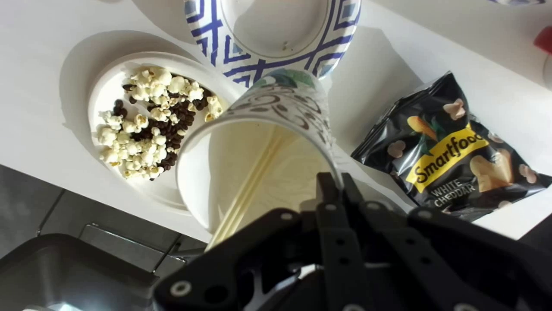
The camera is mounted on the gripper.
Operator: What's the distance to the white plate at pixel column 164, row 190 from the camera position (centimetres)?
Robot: About 44.3 centimetres from the camera.
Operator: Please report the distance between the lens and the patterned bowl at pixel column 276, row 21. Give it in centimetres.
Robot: About 30.0 centimetres.
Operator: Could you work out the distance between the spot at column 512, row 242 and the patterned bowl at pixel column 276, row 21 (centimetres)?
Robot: My estimate is 26.3 centimetres.
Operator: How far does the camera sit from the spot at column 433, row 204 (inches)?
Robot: The camera is 13.4 inches from the spot at column 433, row 204.
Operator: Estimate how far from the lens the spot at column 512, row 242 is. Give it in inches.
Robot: I'd say 4.1 inches.
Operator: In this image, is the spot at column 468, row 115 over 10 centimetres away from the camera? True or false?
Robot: True
